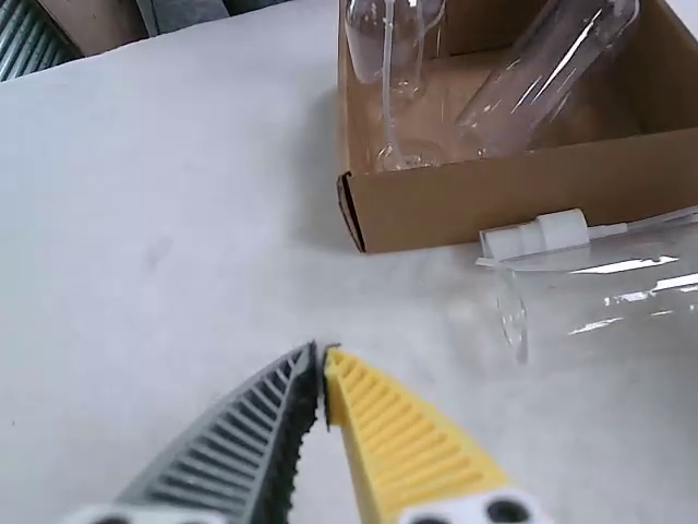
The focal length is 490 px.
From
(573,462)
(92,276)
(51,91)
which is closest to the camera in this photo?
(573,462)

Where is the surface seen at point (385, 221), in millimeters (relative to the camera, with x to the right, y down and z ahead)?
(18, -22, 258)

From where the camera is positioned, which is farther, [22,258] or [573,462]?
[22,258]

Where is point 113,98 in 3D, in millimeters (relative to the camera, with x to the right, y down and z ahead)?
(-200, -138, 415)

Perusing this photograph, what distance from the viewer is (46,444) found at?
0.781 feet

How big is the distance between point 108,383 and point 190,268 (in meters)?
0.077

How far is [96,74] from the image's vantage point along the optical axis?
445mm

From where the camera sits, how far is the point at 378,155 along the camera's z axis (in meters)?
0.322

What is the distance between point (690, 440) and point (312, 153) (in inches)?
10.26

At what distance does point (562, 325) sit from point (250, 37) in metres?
0.361

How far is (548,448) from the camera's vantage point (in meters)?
0.204

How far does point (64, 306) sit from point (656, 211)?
1.082ft

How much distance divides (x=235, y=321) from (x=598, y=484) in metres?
0.185

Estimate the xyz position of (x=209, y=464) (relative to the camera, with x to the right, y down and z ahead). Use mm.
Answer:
(-25, 35, 86)

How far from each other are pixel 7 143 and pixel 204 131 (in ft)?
0.568

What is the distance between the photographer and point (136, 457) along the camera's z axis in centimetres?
23.2

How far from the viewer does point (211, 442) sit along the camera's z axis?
0.091 metres

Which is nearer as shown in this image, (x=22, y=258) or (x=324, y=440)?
(x=324, y=440)

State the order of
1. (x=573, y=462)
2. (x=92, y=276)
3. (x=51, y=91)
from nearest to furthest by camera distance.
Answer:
(x=573, y=462)
(x=92, y=276)
(x=51, y=91)

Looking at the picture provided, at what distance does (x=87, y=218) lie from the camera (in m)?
0.331

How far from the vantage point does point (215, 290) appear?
0.928 feet

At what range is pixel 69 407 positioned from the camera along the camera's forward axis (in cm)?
24.9
